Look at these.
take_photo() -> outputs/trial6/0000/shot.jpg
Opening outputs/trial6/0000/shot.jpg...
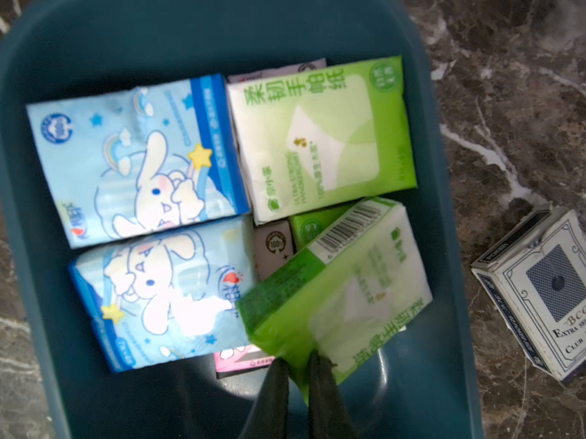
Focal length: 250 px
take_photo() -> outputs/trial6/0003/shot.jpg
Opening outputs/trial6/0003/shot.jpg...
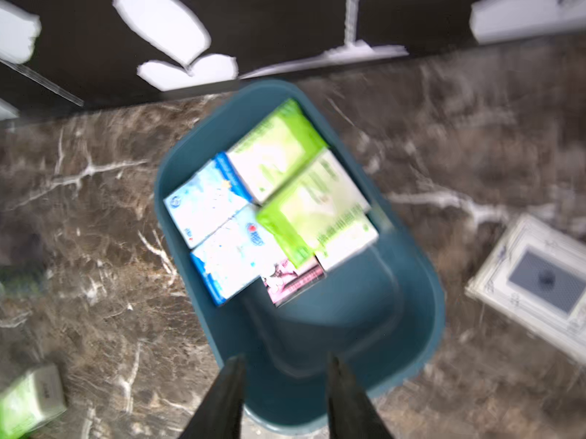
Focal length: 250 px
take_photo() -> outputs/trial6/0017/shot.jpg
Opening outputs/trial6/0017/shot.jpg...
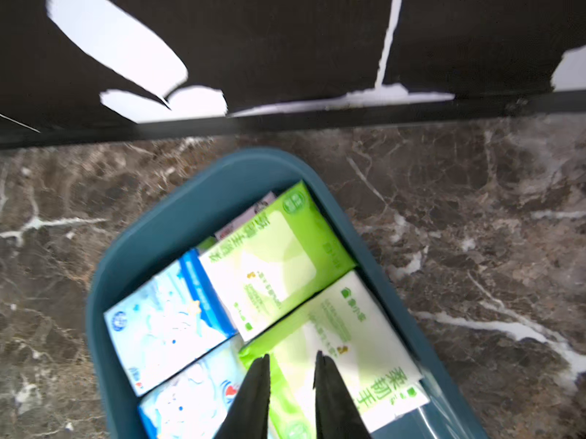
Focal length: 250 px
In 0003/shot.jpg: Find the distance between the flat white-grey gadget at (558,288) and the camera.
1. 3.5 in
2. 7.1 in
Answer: 2. 7.1 in
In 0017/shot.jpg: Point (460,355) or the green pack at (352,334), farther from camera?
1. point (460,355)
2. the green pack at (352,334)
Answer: 1. point (460,355)
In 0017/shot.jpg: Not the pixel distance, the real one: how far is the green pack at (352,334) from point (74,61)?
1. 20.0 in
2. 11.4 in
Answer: 2. 11.4 in
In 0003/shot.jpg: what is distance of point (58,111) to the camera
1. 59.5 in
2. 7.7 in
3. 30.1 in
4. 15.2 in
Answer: 4. 15.2 in
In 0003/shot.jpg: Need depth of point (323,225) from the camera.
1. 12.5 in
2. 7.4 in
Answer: 2. 7.4 in
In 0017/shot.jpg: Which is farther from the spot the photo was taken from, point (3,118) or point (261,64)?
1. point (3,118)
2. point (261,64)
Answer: 1. point (3,118)
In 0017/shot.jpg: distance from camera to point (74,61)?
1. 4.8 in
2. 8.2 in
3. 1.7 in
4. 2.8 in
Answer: 2. 8.2 in
